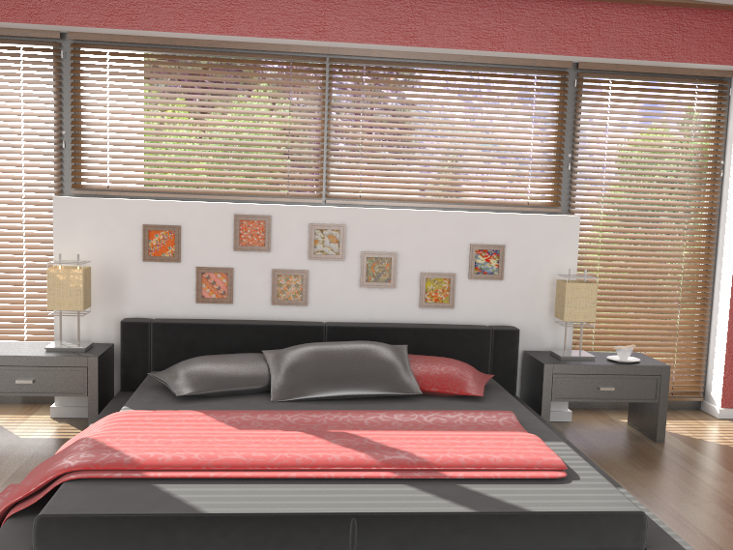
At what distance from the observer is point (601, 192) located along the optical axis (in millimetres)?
5181

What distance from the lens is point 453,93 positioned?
502 centimetres

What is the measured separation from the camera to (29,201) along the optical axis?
16.0ft

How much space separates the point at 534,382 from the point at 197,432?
6.96 ft

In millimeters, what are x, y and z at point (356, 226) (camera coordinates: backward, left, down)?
(-4773, 55, -267)

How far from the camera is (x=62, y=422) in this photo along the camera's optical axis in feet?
15.1

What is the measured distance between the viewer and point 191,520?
98.6 inches

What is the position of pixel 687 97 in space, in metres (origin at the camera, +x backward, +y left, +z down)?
(-5.17, -1.93, -1.07)

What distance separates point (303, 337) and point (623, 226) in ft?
6.83

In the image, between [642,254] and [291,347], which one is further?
[642,254]

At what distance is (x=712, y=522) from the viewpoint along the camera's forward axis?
11.2ft

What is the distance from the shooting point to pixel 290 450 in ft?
9.80

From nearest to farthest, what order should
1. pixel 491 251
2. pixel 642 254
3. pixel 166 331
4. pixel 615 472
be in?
pixel 615 472 → pixel 166 331 → pixel 491 251 → pixel 642 254

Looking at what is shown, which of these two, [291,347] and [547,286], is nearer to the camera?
[291,347]

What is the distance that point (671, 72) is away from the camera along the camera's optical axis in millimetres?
5119

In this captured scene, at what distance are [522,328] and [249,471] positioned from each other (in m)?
2.46

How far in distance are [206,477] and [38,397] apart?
101 inches

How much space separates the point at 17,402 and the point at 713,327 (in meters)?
4.22

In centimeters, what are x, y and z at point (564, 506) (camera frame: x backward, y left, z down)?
(-266, -62, 73)

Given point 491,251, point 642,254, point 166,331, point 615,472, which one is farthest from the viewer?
point 642,254

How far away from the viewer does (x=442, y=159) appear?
505cm

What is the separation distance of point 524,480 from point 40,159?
3345 mm

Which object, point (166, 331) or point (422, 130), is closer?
point (166, 331)
